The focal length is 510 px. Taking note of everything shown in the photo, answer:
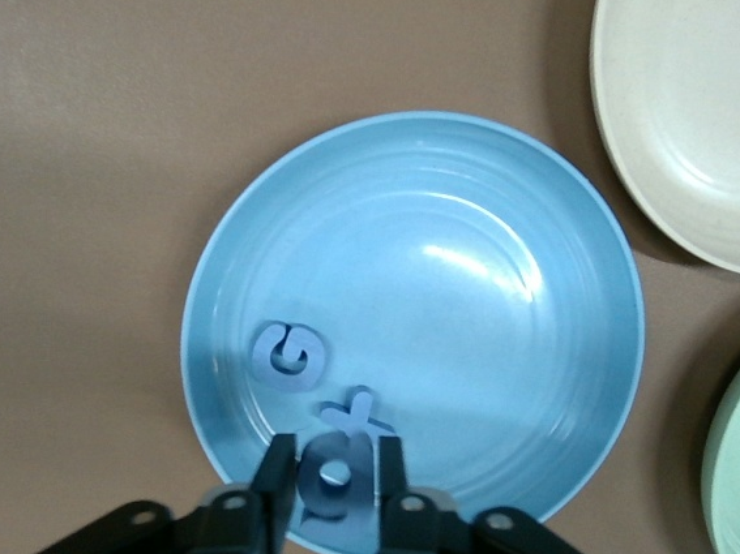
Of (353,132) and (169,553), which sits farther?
(353,132)

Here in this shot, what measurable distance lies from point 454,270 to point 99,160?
16.0cm

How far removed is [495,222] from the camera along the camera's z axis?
0.228 metres

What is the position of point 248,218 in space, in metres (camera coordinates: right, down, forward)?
(-0.048, -0.023, 0.201)

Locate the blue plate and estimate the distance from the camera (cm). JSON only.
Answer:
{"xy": [469, 309], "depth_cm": 23.4}

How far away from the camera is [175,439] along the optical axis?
231 millimetres

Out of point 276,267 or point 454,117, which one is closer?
point 454,117

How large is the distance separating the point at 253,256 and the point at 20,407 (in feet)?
0.412

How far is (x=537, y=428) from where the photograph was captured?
244 mm

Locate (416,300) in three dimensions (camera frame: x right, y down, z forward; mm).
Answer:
(21, 11, 231)

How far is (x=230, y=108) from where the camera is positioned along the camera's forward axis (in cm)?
21.5

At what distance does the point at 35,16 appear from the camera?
0.202 m

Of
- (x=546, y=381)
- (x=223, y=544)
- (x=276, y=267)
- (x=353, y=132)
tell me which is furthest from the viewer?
(x=546, y=381)

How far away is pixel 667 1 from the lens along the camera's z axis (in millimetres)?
226

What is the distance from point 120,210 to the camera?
21.5cm

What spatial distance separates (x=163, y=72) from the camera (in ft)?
0.688

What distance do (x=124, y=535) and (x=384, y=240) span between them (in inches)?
6.03

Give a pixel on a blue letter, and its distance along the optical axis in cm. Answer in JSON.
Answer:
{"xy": [330, 472], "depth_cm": 14.9}

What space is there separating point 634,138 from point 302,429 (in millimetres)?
201
